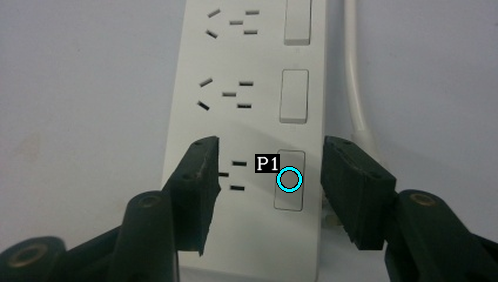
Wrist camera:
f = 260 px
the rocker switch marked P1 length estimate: 1.1 inches
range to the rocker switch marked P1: 5.0 inches
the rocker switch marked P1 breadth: 0.5 inches
